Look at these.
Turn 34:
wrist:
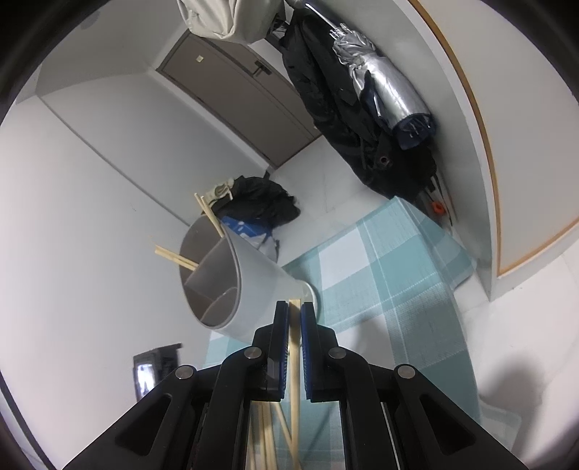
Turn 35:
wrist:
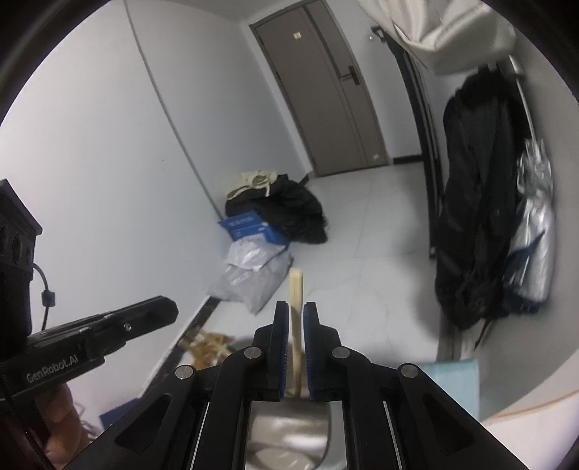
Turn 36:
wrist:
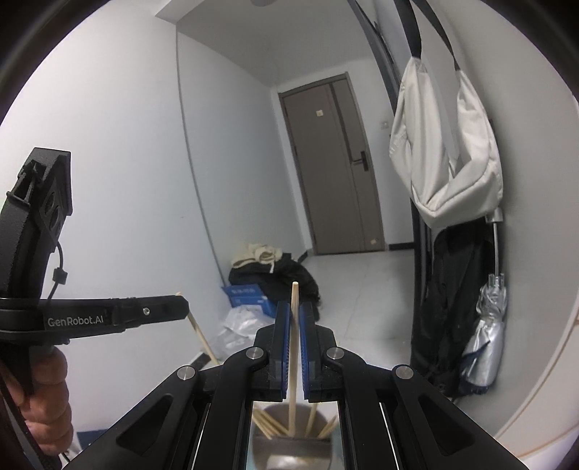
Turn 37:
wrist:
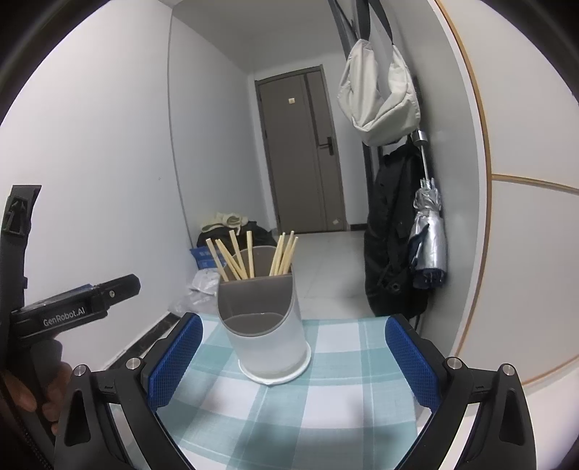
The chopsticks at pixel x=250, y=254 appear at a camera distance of 33.0 cm.
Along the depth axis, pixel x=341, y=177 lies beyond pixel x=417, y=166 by 195.3 cm.
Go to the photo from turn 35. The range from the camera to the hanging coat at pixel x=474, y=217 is 21.8 cm.
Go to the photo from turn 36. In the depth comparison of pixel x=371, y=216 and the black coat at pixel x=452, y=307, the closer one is the black coat at pixel x=452, y=307.
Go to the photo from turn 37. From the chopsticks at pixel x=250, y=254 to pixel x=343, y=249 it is 174.9 cm.
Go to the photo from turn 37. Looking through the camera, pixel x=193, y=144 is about 139.5 cm away.
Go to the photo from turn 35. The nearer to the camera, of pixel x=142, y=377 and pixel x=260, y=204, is pixel x=142, y=377.
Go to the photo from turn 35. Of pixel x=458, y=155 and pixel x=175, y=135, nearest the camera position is pixel x=458, y=155.
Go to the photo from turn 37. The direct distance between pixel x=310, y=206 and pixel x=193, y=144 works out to 155.9 cm.
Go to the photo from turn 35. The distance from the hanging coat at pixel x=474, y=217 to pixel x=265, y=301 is 98.7 cm.
